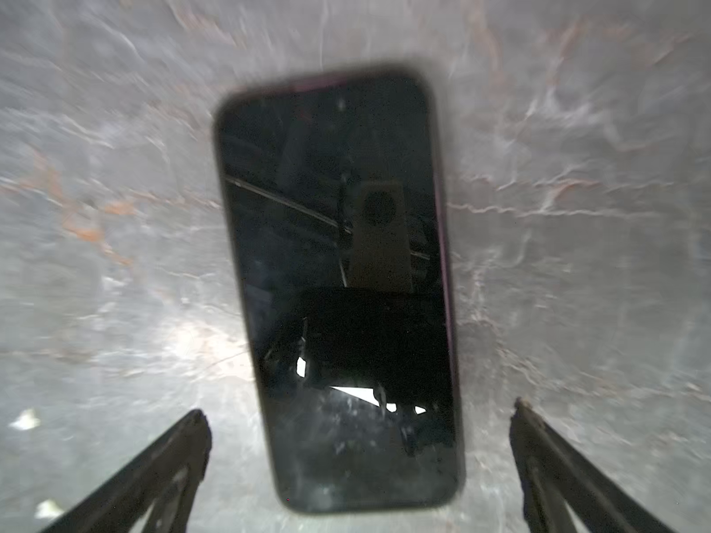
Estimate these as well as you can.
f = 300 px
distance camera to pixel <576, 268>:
11cm
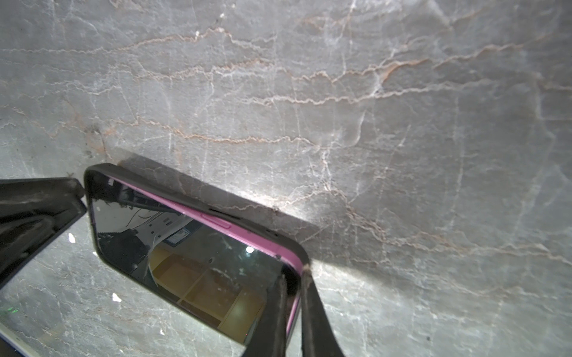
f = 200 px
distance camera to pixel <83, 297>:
18cm
